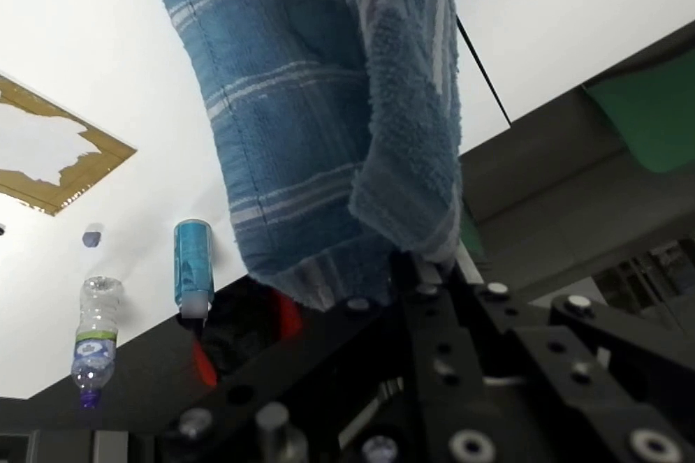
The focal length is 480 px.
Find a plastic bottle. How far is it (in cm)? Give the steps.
Location: (100, 289)
Edge pixels: (88, 408), (103, 277)
Span in the image = √((103 − 88)² + (408 − 277)²) = 132 px
Physical span ≈ 24.9 cm
Depth = focal length × physical span ÷ span in the image = 480 × 24.9 ÷ 132 = 90.5 cm
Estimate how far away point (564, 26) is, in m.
0.703
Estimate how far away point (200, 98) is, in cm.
66.7
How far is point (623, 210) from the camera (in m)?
1.608
